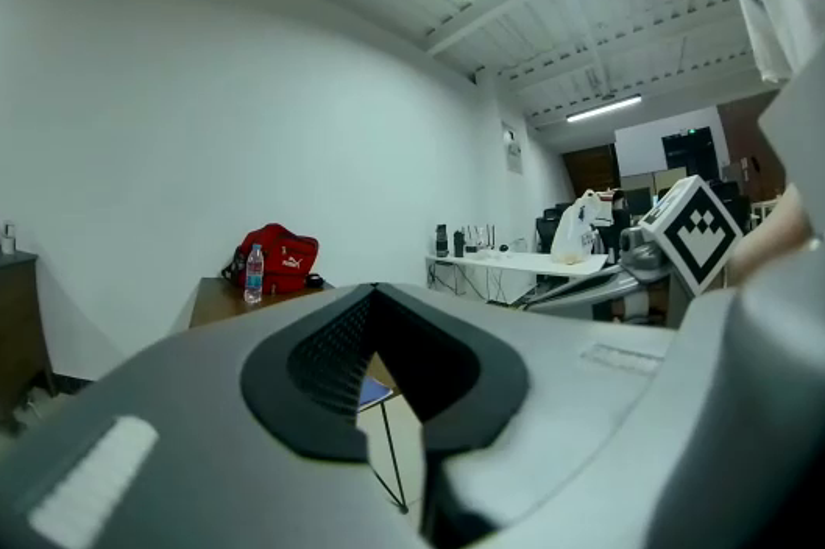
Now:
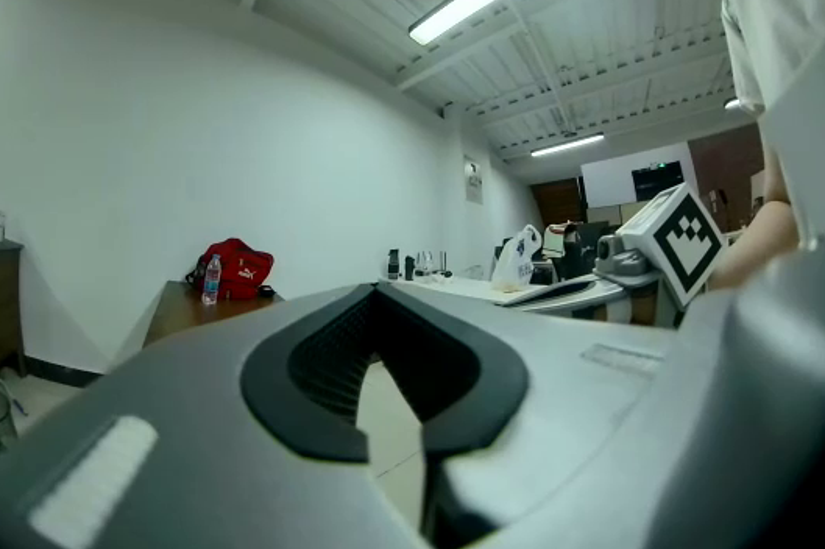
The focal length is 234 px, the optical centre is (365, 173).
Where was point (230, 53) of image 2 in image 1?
[248, 23]
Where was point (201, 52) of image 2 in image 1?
[217, 23]
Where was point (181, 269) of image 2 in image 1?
[216, 263]
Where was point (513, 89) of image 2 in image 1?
[549, 49]
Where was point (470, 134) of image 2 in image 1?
[505, 100]
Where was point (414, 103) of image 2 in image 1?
[445, 69]
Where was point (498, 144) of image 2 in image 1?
[530, 111]
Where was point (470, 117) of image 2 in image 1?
[503, 82]
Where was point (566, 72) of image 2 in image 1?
[603, 30]
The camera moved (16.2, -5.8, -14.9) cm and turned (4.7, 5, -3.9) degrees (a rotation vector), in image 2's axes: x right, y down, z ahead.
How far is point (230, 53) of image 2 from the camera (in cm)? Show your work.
Match in image 1: (248, 23)
Lens distortion: too large to triangulate
Depth by eye ≈ 138.9 cm
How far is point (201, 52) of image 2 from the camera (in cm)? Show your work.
Match in image 1: (217, 23)
Lens distortion: too large to triangulate
Depth by eye ≈ 126.5 cm
